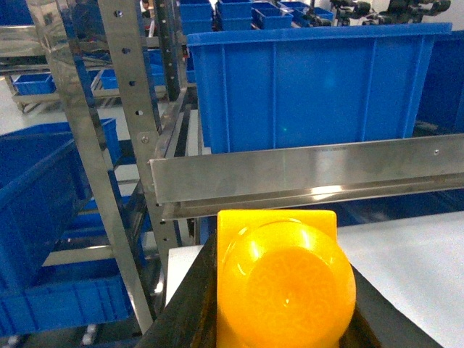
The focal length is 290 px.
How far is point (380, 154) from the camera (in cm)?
44.1
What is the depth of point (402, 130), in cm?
43.1
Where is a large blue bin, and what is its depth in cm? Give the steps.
Position in the image: (320, 86)
Opposite edges: (198, 94), (425, 77)
Size in pixels = √((425 − 198)² + (94 − 77)²) = 228 px
True size ≈ 31.4 cm
Distance from the camera = focal length × true size / size in pixels = 290 × 31.4 / 228 = 39.9 cm
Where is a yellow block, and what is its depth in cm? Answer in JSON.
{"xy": [287, 288], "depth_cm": 6.1}
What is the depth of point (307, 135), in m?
0.420
